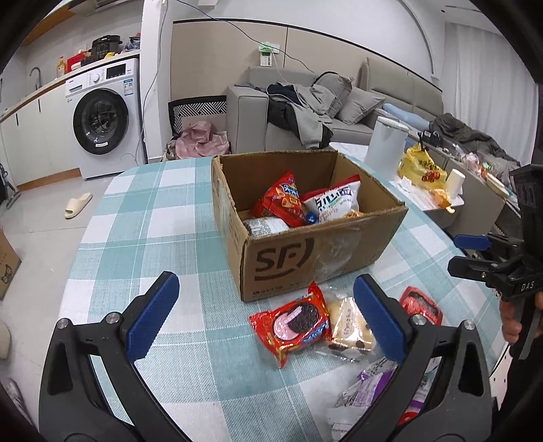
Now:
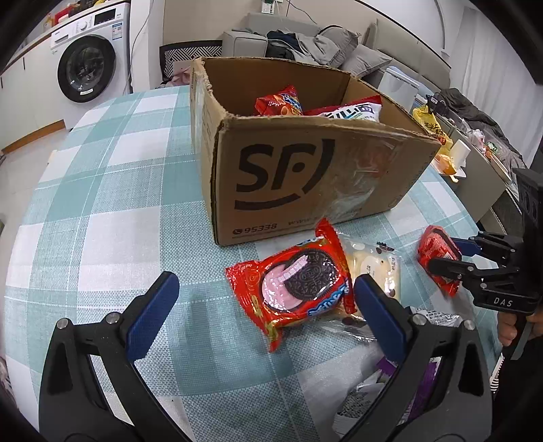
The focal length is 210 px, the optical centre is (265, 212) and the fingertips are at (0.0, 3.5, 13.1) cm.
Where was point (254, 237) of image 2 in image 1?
[267, 295]
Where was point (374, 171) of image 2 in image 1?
[347, 245]
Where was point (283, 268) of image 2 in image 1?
[287, 315]
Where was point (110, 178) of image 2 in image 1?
[152, 249]
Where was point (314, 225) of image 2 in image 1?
[309, 284]
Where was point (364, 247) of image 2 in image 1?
[346, 296]
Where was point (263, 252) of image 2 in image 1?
[274, 304]
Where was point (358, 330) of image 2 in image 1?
[342, 353]
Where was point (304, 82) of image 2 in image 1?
[299, 167]
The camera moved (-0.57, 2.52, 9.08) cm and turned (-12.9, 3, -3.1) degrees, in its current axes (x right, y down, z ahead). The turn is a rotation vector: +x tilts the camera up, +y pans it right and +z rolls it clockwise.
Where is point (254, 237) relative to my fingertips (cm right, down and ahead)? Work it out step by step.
Same point in image 1: (267, 295)
Lens distortion: small
With the camera's turn undone = (267, 295) rotated by (12.9, -3, 3.1) degrees = (253, 244)
Parallax in y = 244 - 237 = 7 px, too small to triangulate
Depth by eye ≈ 18.6 cm
Right of the camera = (x - centre x) · depth / focal length = (254 - 265) · 18.6 / 210 = -1.0 cm
Down from the camera = (y - centre y) · depth / focal length = (237 - 212) · 18.6 / 210 = 2.2 cm
From the fingertips = (right, down, depth) - fingertips = (-1.0, 2.2, 18.6) - (0.0, 3.5, 13.1) = (-1.0, -1.3, 5.5) cm
If I closed now, would that point be between the fingertips? no
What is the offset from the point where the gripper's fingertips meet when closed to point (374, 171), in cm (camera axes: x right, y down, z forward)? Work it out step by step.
Same point in image 1: (347, 245)
Lens distortion: too large to triangulate
Depth by eye ≈ 16.1 cm
Right of the camera ≈ 9.4 cm
Down from the camera ≈ -3.6 cm
From the fingertips = (right, down, depth) - fingertips = (9.4, -3.6, 16.1) - (0.0, 3.5, 13.1) = (9.4, -7.1, 3.0) cm
If I closed now, would that point be between the fingertips? no
